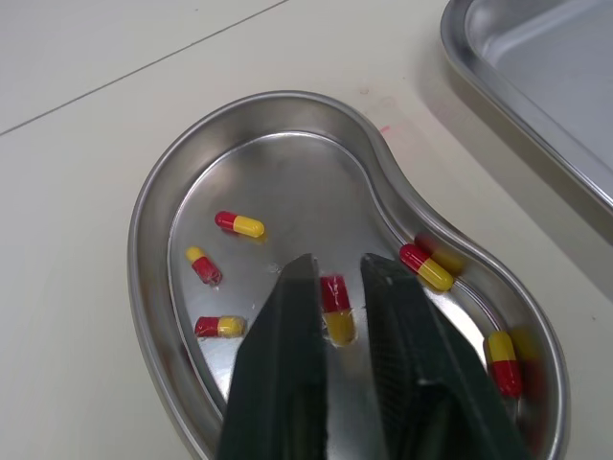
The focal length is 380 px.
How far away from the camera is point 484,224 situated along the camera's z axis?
0.15 m

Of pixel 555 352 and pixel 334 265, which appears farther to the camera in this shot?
pixel 334 265

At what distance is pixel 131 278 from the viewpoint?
145mm

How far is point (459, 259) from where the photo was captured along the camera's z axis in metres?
0.13

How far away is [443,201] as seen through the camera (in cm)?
16.1

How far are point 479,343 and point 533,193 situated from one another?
0.07 m

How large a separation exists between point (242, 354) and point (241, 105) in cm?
13.5

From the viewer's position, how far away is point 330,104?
0.542ft

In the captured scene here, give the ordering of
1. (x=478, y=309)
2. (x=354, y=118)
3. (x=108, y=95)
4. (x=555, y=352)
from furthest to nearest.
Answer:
(x=108, y=95)
(x=354, y=118)
(x=478, y=309)
(x=555, y=352)

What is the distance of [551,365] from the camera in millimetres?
108

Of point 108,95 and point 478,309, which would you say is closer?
point 478,309

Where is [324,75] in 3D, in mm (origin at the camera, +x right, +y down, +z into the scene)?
(8, -84, 204)

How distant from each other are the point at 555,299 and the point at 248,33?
218mm

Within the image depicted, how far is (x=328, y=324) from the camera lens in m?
0.13

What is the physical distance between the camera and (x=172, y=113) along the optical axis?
212 mm

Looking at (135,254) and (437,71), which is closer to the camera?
(135,254)

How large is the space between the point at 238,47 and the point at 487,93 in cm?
15.0

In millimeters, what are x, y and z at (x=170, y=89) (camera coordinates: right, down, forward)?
(-82, -83, 222)

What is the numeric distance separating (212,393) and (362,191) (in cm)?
9.8

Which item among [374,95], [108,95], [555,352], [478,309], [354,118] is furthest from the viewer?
[108,95]

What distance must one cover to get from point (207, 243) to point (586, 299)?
0.15 metres

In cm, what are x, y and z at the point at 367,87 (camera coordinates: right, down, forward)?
(3.0, -7.3, 19.5)

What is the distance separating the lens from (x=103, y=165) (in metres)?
0.20
